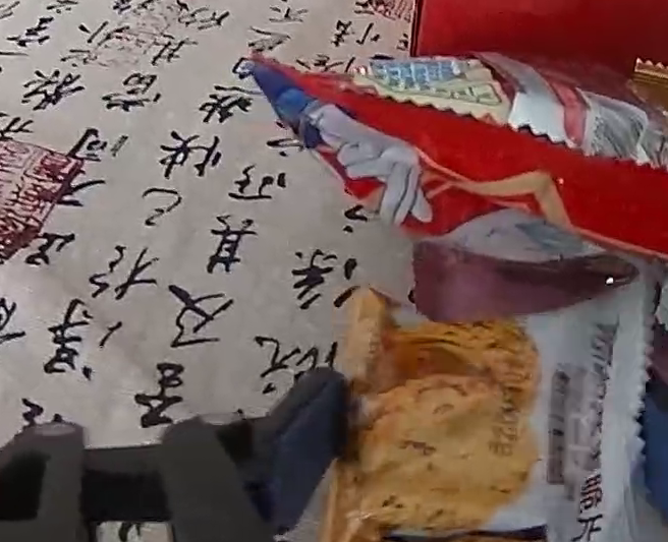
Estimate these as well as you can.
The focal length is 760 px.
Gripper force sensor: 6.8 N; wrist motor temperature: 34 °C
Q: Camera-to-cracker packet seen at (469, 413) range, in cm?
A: Roughly 13.4 cm
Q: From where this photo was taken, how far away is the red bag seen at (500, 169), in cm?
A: Roughly 11.9 cm
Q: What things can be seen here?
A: Snack packets, a cloth with Chinese writing, gripper fingers
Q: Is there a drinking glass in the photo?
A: No, there isn't one.
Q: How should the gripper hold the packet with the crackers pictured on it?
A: Grip it gently by the sealed edge so that the contents don't get crushed.
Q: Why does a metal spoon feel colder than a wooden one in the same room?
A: Metal conducts heat away from your hand faster than wood does.
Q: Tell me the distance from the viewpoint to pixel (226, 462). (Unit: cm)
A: Roughly 9.0 cm
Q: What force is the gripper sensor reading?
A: 6.8 N
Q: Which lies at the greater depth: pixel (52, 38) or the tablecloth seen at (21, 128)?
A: Pixel (52, 38)
